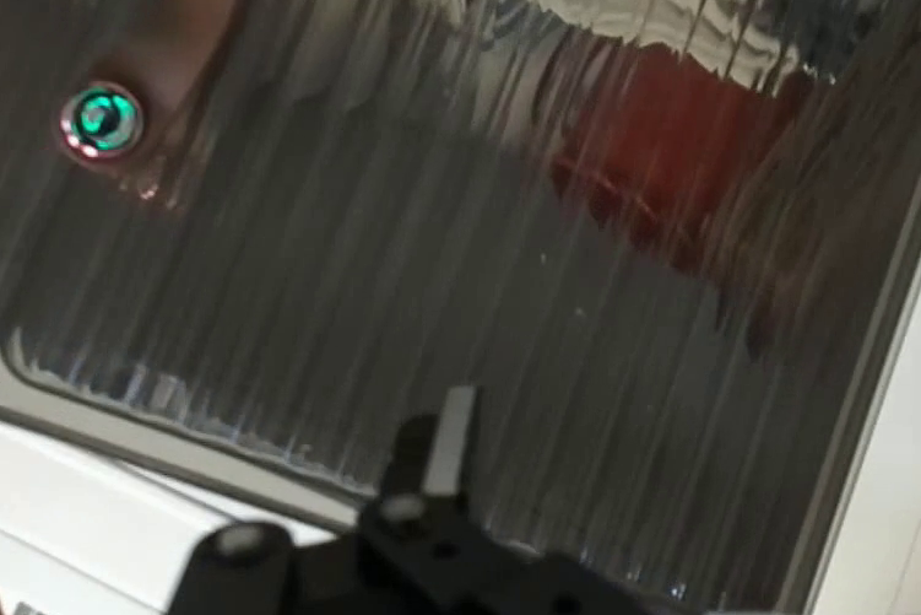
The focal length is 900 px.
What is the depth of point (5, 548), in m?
0.250
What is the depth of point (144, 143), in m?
0.273
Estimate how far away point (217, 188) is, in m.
0.270
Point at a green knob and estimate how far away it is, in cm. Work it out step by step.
Position in the image: (106, 112)
Opposite edges: (73, 151), (129, 95)
Apparent span = √((129 - 73)² + (151 - 95)²) = 79 px
Physical span ≈ 2.5 cm
Depth = focal length · physical span / apparent span = 900 · 2.5 / 79 = 28.5 cm
